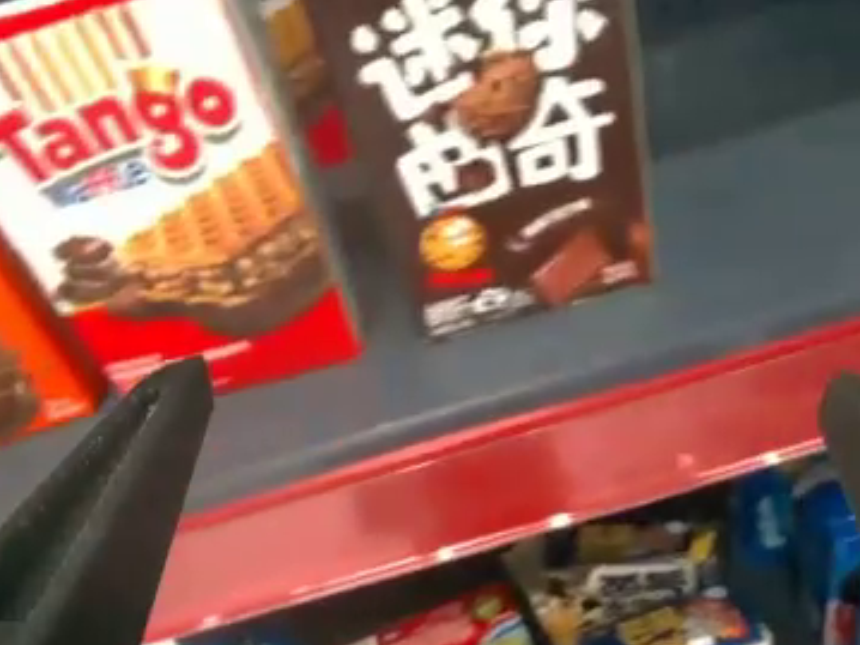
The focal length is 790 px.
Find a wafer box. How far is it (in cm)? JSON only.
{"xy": [104, 106], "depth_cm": 23.2}
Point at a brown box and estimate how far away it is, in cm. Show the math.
Position in the image: (487, 82)
Opposite edges: (365, 167), (642, 147)
Apparent span = sqrt((642 - 365)**2 + (167 - 147)**2) = 278 px
Actual span ~ 9.1 cm
Depth = focal length * actual span / apparent span = 790 * 9.1 / 278 = 25.9 cm
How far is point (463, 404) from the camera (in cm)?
27.0
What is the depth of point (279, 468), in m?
0.27
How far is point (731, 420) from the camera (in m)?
0.27
